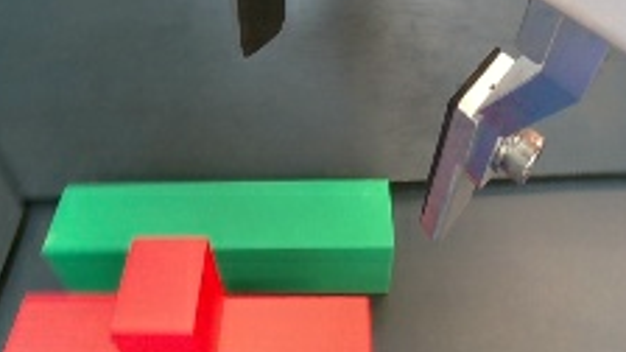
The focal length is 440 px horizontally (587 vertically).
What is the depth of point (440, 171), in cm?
12.2
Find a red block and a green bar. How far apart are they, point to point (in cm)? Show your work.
Red block: pixel (171, 339), depth ≈ 15.3 cm
Green bar: pixel (266, 236), depth ≈ 24.6 cm
Gap in the image plane ≈ 3.2 cm
Depth gap = 24.6 - 15.3 = 9.3 cm
Distance = √(gap in the image plane² + depth gap²) = √(3.2² + 9.3²) = 9.8 cm
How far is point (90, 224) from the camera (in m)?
0.254
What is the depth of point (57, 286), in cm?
27.8
